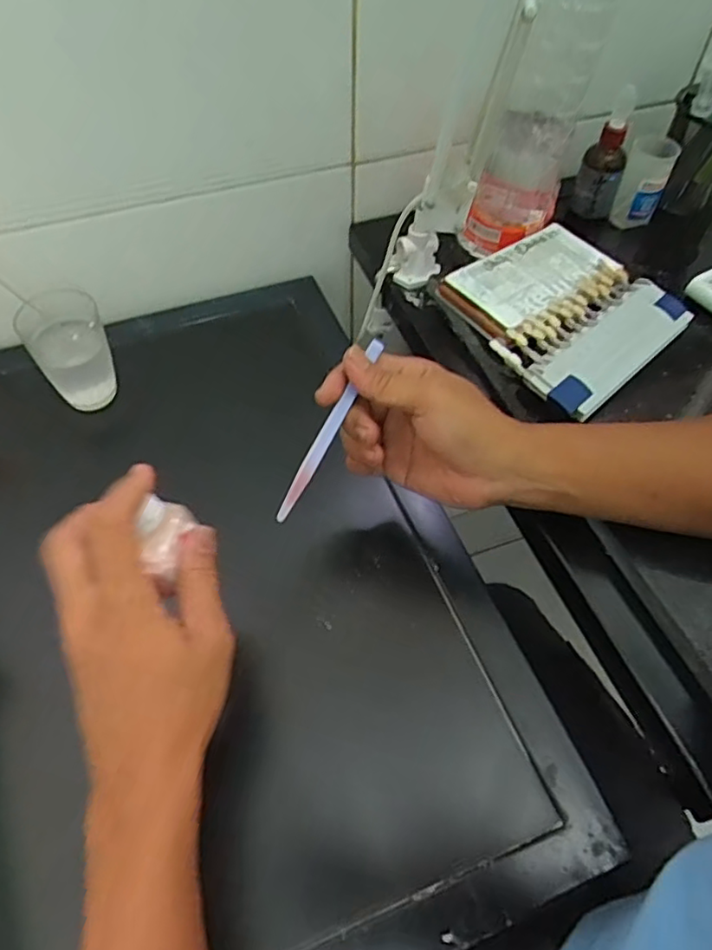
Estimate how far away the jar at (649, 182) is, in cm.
66.4
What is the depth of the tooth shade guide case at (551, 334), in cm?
55.9
